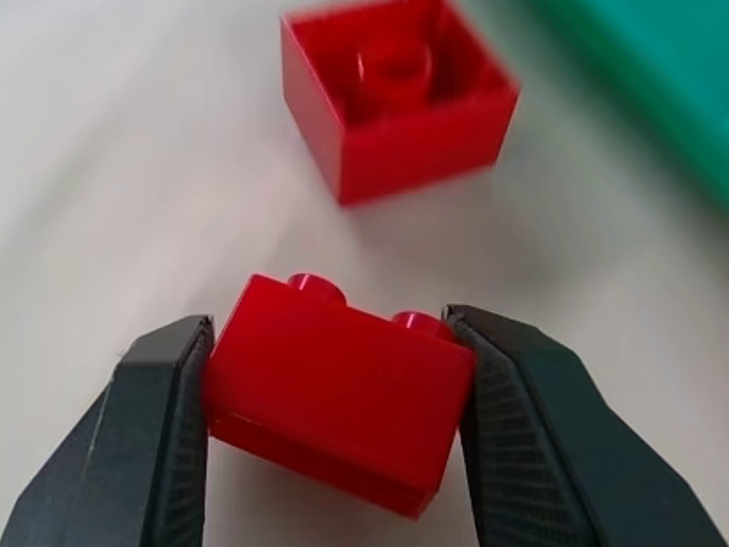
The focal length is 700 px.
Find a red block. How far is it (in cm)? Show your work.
Location: (401, 103)
Opposite edges: (296, 116), (497, 61)
Span in the image = √((497 − 296)² + (116 − 61)²) = 208 px
Actual span ≈ 4.0 cm
Depth = focal length × actual span ÷ span in the image = 700 × 4.0 ÷ 208 = 13.5 cm
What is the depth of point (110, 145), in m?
0.152
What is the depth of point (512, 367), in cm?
7.7
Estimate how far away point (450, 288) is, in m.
0.128
